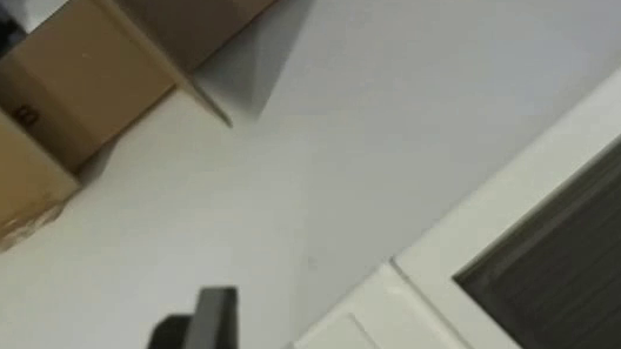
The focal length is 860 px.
Question: So how far away from us is the point at (x=1, y=87) in this picture?
A. 0.36 m
B. 0.72 m
C. 1.02 m
D. 0.51 m
Answer: C

Question: i need the depth for the point at (x=48, y=72)
A. 1.04 m
B. 0.54 m
Answer: A

Question: Which of these two is further from the camera: the point at (x=447, y=256), the point at (x=29, y=261)?
A. the point at (x=29, y=261)
B. the point at (x=447, y=256)
Answer: A

